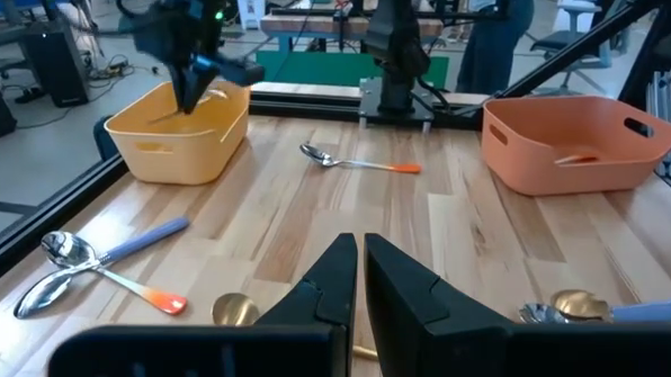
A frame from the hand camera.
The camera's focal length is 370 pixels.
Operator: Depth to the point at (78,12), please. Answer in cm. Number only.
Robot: 386.0
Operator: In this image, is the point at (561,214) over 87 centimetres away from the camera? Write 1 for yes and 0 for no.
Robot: 0
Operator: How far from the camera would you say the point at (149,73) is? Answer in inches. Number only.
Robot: 142.3
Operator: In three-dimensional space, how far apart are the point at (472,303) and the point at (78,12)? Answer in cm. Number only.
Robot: 510.9
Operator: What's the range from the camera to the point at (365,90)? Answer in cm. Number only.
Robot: 70.6
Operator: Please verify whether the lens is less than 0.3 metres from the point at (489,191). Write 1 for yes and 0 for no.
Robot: 0
